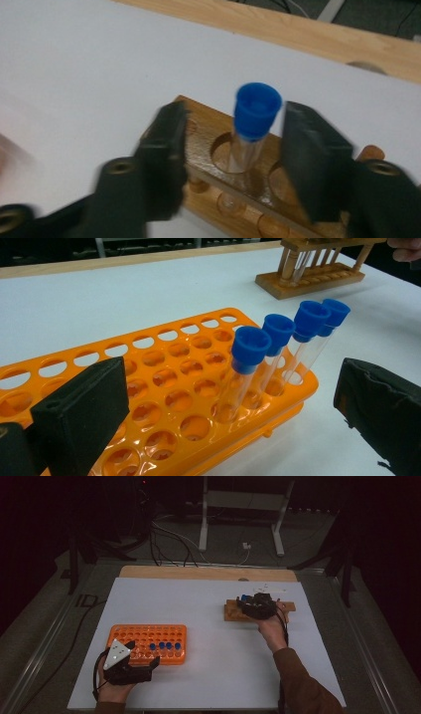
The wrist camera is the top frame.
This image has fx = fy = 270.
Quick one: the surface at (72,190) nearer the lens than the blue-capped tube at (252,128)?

No.

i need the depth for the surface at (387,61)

~30.4 cm.

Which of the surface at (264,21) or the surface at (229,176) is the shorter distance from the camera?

The surface at (229,176).

